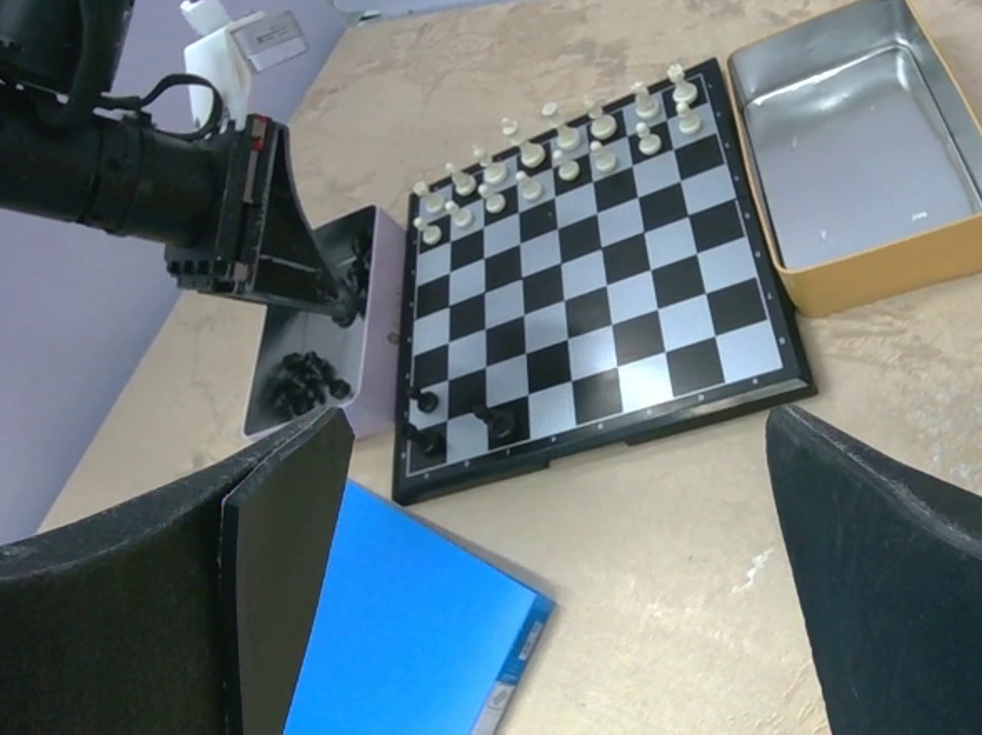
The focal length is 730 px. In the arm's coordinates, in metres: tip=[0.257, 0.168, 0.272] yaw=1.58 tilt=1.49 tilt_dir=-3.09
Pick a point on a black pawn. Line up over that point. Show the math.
Black pawn: pixel (499, 419)
Spot straight below the gripper: (818, 645)
Offset right in the picture ≈ -0.170 m
Offset up in the picture ≈ 0.150 m
Picture right, in the arm's axes = (cos(yaw), sin(yaw)) = (cos(1.58), sin(1.58)) = (-0.009, 1.000)
Picture up, in the arm's axes = (-sin(yaw), cos(yaw)) = (-1.000, -0.009)
Move = offset right × picture right + offset up × picture up = -0.170 × (-0.009, 1.000) + 0.150 × (-1.000, -0.009) = (-0.148, -0.171) m
Goal = tip + move = (0.257, 0.168) + (-0.148, -0.171) = (0.109, -0.003) m
Distance to move = √((-0.148)² + (-0.171)²) = 0.226 m
Lined up before the move (within 0.02 m)? 0.226 ≥ 0.02, so no
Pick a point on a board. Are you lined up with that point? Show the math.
Board: pixel (601, 317)
Spot straight below the gripper: (818, 645)
Offset right in the picture ≈ -0.096 m
Offset up in the picture ≈ 0.206 m
Picture right, in the arm's axes = (cos(yaw), sin(yaw)) = (cos(1.58), sin(1.58)) = (-0.009, 1.000)
Picture up, in the arm's axes = (-sin(yaw), cos(yaw)) = (-1.000, -0.009)
Move = offset right × picture right + offset up × picture up = -0.096 × (-0.009, 1.000) + 0.206 × (-1.000, -0.009) = (-0.205, -0.098) m
Goal = tip + move = (0.257, 0.168) + (-0.205, -0.098) = (0.052, 0.070) m
Distance to move = √((-0.205)² + (-0.098)²) = 0.227 m
Lined up (within 0.02 m)? 0.227 ≥ 0.02, so no
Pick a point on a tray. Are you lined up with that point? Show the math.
Tray: pixel (876, 184)
Spot straight below the gripper: (818, 645)
Offset right in the picture ≈ 0.084 m
Offset up in the picture ≈ 0.255 m
Picture right, in the arm's axes = (cos(yaw), sin(yaw)) = (cos(1.58), sin(1.58)) = (-0.009, 1.000)
Picture up, in the arm's axes = (-sin(yaw), cos(yaw)) = (-1.000, -0.009)
Move = offset right × picture right + offset up × picture up = 0.084 × (-0.009, 1.000) + 0.255 × (-1.000, -0.009) = (-0.256, 0.082) m
Goal = tip + move = (0.257, 0.168) + (-0.256, 0.082) = (0.001, 0.250) m
Distance to move = √((-0.256)² + 0.082²) = 0.269 m
Lined up (within 0.02 m)? 0.269 ≥ 0.02, so no
